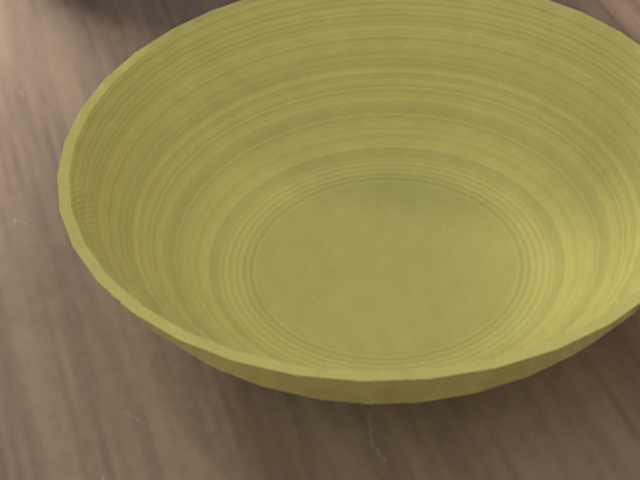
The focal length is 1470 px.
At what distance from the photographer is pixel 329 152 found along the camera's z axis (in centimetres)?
45.2

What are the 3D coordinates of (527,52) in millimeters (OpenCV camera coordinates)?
(63, -57, 444)

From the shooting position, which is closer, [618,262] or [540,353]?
[540,353]

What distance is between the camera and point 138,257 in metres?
0.40

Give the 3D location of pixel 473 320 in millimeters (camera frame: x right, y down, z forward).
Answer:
(42, 22, 398)

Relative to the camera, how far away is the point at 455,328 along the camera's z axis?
396 mm

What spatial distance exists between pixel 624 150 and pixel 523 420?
0.09m

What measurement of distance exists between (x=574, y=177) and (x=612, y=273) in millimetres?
46

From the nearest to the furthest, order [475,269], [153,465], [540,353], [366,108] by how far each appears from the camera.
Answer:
[540,353]
[153,465]
[475,269]
[366,108]

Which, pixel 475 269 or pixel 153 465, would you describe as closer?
pixel 153 465

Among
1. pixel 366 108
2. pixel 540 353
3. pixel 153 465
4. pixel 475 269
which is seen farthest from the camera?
pixel 366 108

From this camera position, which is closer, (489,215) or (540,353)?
(540,353)

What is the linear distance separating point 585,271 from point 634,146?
0.04 m

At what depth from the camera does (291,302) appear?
40.7 centimetres

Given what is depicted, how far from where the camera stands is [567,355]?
0.34 metres

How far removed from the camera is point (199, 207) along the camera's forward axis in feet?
1.41

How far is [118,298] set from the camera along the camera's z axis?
0.35m

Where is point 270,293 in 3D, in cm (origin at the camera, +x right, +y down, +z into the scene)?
(-1.4, 1.5, 41.0)

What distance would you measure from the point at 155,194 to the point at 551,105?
0.395 ft

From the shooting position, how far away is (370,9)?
455mm

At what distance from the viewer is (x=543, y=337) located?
1.254 feet

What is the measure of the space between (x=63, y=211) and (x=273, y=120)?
0.10 metres

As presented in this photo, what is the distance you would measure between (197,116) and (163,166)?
0.02 m
